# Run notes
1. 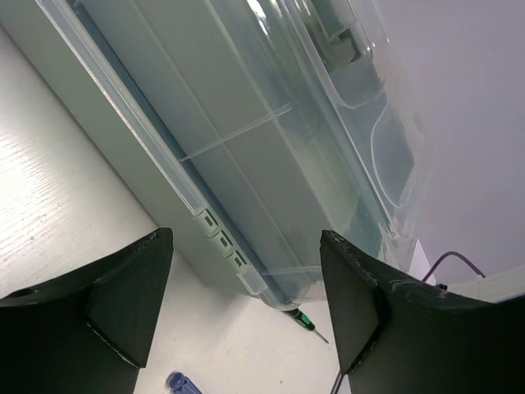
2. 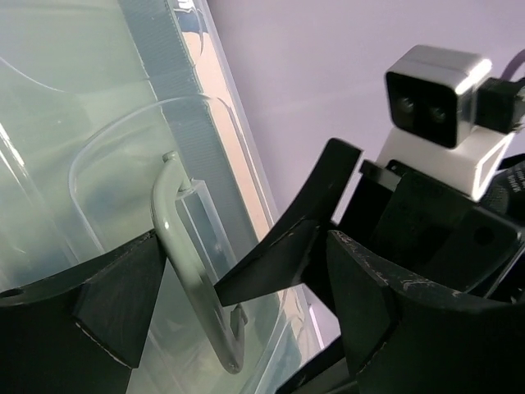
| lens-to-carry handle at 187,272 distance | 141 millimetres |
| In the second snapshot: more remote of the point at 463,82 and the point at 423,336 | the point at 463,82 |
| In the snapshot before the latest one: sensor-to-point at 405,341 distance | 65 millimetres |
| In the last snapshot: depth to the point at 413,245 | 160 millimetres |
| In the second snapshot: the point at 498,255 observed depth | 127 millimetres |
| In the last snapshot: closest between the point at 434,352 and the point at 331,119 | the point at 434,352 |
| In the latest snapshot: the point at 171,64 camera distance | 231 millimetres |
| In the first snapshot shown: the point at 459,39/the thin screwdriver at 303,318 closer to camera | the thin screwdriver at 303,318 |
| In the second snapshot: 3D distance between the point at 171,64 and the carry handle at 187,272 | 158 millimetres |
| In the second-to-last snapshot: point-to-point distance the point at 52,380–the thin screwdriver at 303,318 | 409 millimetres |
